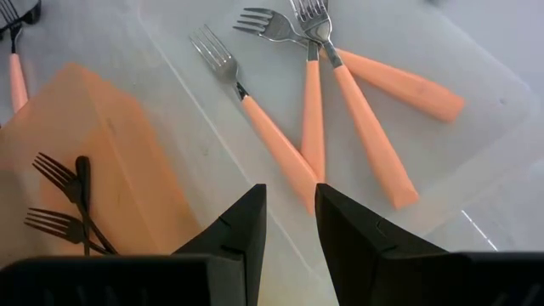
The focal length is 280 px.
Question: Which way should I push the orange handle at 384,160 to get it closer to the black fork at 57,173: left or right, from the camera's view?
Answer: Left

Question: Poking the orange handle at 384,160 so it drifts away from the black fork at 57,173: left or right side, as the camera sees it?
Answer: Left

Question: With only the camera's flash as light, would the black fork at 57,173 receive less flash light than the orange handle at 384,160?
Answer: Yes

